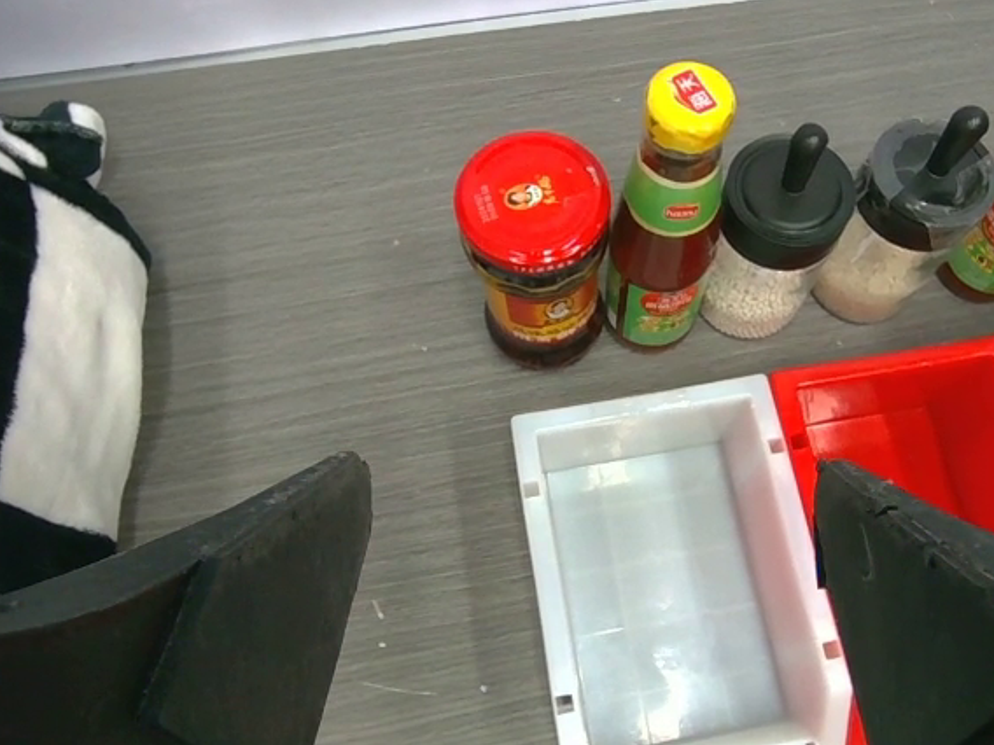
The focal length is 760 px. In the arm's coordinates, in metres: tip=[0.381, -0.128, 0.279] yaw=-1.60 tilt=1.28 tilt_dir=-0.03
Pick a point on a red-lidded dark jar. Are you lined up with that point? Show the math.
Red-lidded dark jar: at (534, 200)
Spot straight below the gripper: (582, 611)
Offset right in the image ≈ -0.023 m
Offset up in the image ≈ 0.149 m
Image right, in the arm's axes = (cos(yaw), sin(yaw)) = (cos(-1.60), sin(-1.60)) = (-0.029, -1.000)
Image up, in the arm's axes = (-sin(yaw), cos(yaw)) = (1.000, -0.029)
Move = offset right × image right + offset up × image up = -0.023 × (-0.029, -1.000) + 0.149 × (1.000, -0.029) = (0.150, 0.019) m
Target = tip + move = (0.381, -0.128) + (0.150, 0.019) = (0.531, -0.109) m
Distance to move = √(0.150² + 0.019²) = 0.151 m
Lined up (within 0.02 m)? 0.151 ≥ 0.02, so no
